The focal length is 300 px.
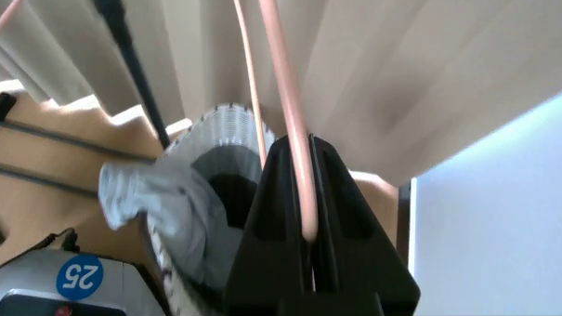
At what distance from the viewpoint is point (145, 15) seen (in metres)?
0.647

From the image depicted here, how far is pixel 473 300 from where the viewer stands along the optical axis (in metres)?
0.735

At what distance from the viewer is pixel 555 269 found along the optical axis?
0.567m

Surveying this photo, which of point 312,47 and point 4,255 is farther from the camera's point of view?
point 4,255

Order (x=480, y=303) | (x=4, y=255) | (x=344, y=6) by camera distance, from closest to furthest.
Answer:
(x=344, y=6) < (x=480, y=303) < (x=4, y=255)

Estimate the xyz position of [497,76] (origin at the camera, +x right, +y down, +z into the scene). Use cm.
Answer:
(48.8, -18.3, 67.7)

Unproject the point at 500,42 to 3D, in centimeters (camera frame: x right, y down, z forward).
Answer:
(43.6, -23.0, 59.7)

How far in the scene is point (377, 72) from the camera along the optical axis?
28.68 inches

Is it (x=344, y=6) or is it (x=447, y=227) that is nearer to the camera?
(x=344, y=6)

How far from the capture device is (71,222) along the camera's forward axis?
93.9 cm

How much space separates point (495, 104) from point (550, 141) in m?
0.151

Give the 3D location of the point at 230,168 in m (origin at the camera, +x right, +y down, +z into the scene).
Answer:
(-0.153, 0.033, 0.929)

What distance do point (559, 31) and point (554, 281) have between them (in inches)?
18.28

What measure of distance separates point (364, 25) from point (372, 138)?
19.13 inches

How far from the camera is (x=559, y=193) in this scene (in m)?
0.589

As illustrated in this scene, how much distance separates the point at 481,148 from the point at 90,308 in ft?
3.226

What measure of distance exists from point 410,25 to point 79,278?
86.4 cm

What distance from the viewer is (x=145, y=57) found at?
2.601 feet

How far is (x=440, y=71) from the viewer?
695 mm

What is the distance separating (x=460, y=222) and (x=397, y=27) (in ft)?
1.848

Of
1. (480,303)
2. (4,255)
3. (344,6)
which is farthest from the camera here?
(4,255)

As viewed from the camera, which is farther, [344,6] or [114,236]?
[114,236]

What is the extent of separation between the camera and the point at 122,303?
643mm
